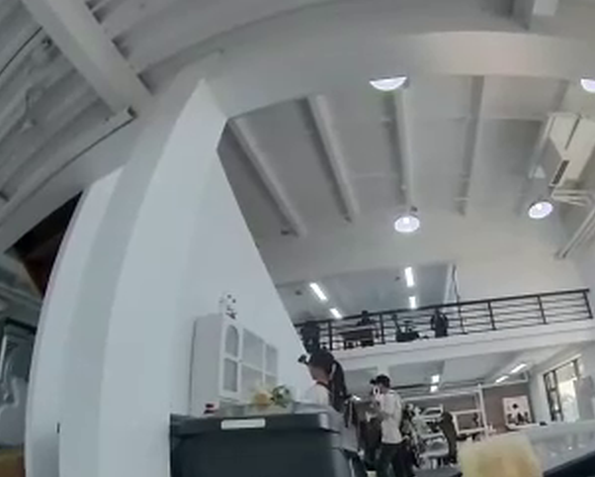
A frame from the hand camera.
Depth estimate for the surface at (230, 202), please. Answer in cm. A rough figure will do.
Approximately 346cm.
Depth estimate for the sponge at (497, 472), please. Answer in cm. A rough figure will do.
Approximately 9cm.
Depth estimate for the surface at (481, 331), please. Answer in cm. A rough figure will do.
Approximately 500cm.
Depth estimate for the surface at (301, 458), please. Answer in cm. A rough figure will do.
Approximately 72cm.
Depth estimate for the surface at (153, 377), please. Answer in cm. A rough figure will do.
Approximately 83cm.
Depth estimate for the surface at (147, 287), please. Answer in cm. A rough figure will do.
Approximately 93cm.
